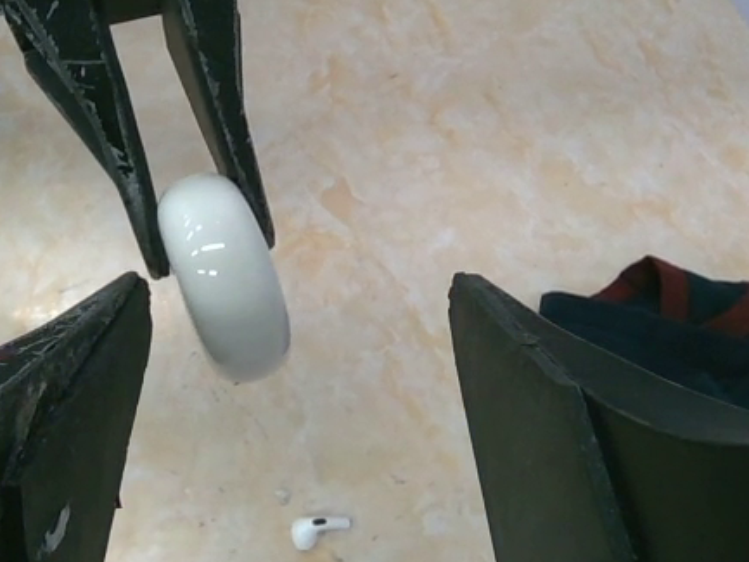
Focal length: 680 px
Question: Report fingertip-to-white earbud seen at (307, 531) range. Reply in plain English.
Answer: Straight-line range from the fingertips to the white earbud seen at (307, 531): 257 mm.

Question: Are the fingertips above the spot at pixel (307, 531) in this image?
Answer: Yes.

